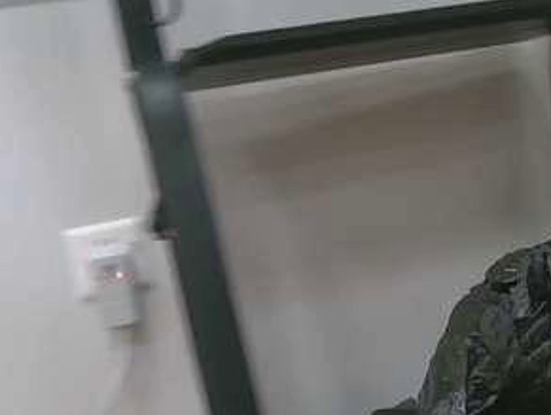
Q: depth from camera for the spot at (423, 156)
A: Roughly 98.9 centimeters.
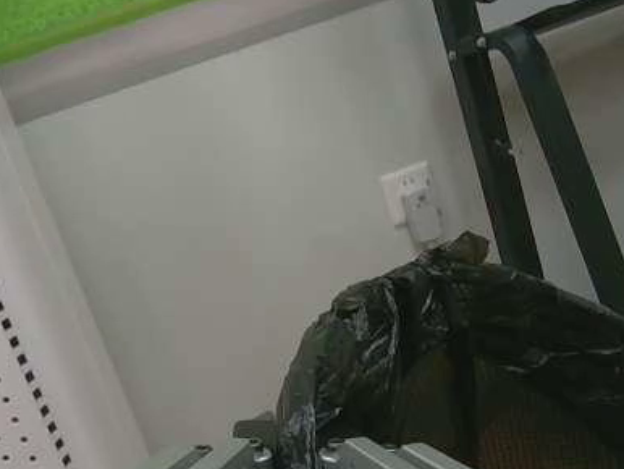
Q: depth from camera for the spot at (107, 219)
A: Roughly 94.5 centimeters.
